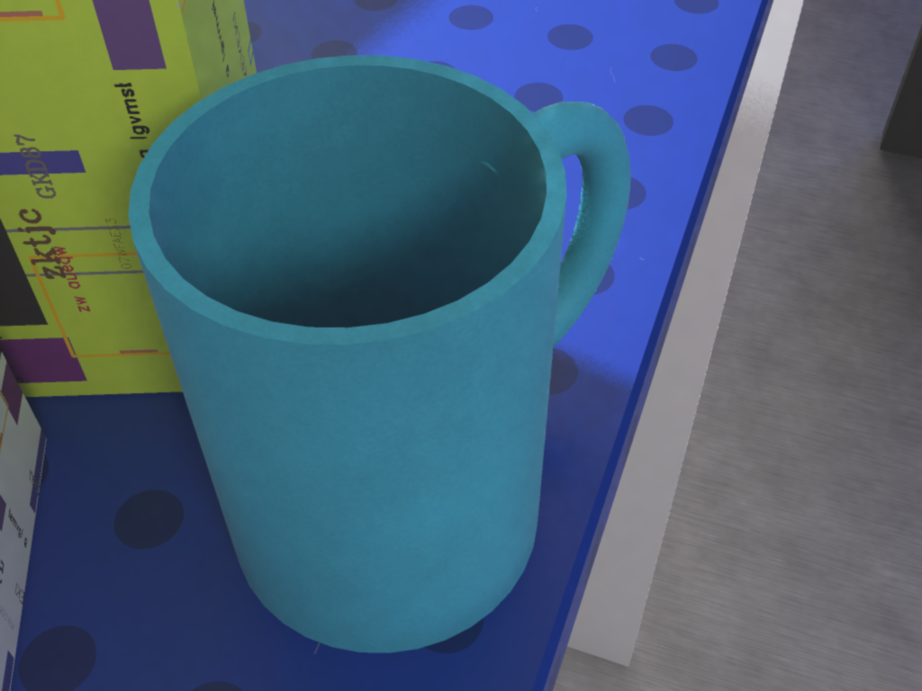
Prompt: Which lies at the greater depth: the mug @ (398, 418) or point (384, 313)?
Response: Point (384, 313)

Prompt: Between point (685, 316) and point (384, 313), what's the distance in cm?
Response: ~45.5 centimetres

Prompt: How far away does point (855, 193) sit from the point where this was shot in cm?
Response: ~146.9 centimetres

Prompt: Give me the depth of point (311, 591). (in cm)
Response: ~19.9 centimetres

Prompt: How far is point (274, 200) from where the picture was taken in cm?
Response: ~19.9 centimetres

